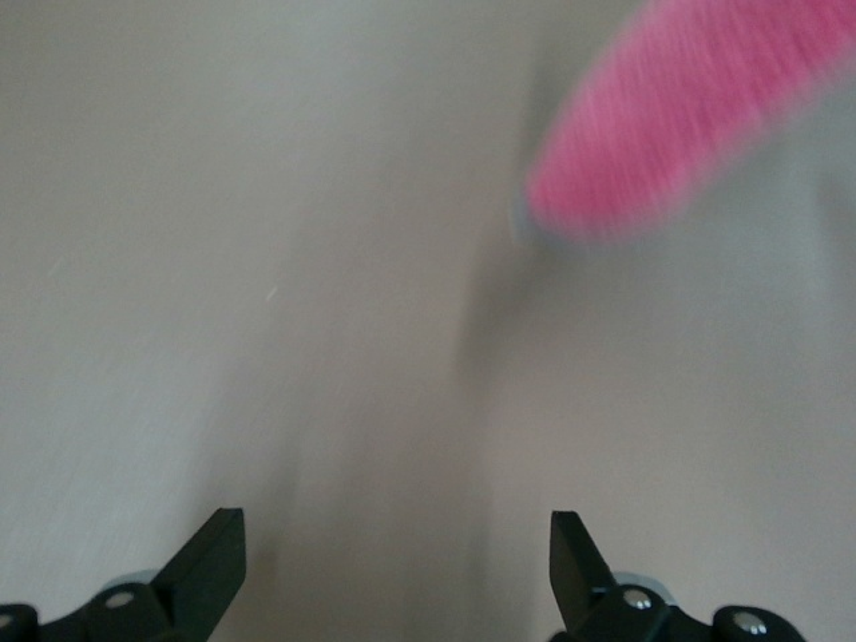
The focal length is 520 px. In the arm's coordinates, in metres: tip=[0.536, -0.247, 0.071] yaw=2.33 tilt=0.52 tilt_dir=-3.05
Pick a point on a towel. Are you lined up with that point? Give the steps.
Towel: pixel (682, 114)
Where the gripper would land: (356, 516)
Error right in the image ≈ 0.090 m
Error up in the image ≈ 0.137 m
Image right, in the arm's axes = (cos(yaw), sin(yaw)) = (cos(2.33), sin(2.33)) = (-0.688, 0.725)
Image up, in the arm's axes = (-sin(yaw), cos(yaw)) = (-0.725, -0.688)
Move = error right · image right + error up · image up = 0.090 · (-0.688, 0.725) + 0.137 · (-0.725, -0.688) = (-0.161, -0.029) m
New position = tip + move = (0.536, -0.247) + (-0.161, -0.029) = (0.375, -0.276) m
Length of the move = √((-0.161)² + (-0.029)²) = 0.164 m
Lined up (within 0.02 m)? 0.164 ≥ 0.02, so no
